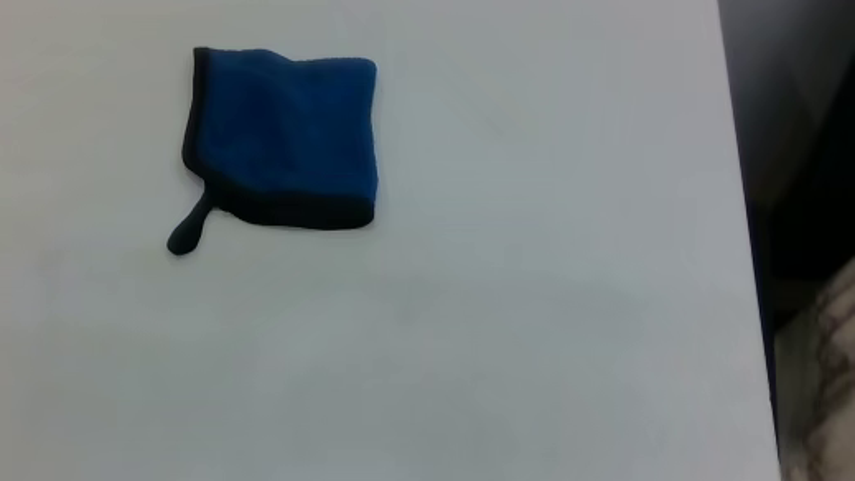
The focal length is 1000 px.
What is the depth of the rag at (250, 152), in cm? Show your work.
Physical size ≈ 11.2 cm
Opposite edges: (181, 151), (373, 156)
Size in the image = √((373 - 181)² + (156 - 151)²) = 192 px
Depth = focal length × physical size / size in the image = 1000 × 11.2 / 192 = 58.3 cm
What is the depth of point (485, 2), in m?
0.65
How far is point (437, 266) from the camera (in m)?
0.55
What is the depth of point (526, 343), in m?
0.53
